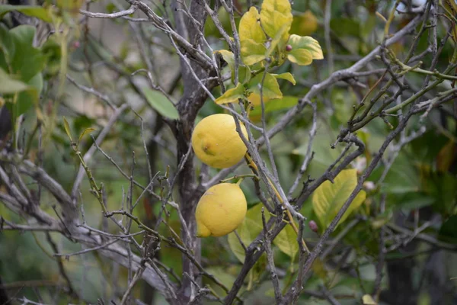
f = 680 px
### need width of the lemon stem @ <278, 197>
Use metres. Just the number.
0.004

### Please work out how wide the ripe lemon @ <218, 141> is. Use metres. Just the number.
0.059

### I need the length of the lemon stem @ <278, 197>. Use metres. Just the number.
0.134

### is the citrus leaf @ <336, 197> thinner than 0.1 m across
yes

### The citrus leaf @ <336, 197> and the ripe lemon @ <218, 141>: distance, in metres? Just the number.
0.260

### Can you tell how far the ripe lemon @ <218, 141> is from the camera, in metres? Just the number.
0.720

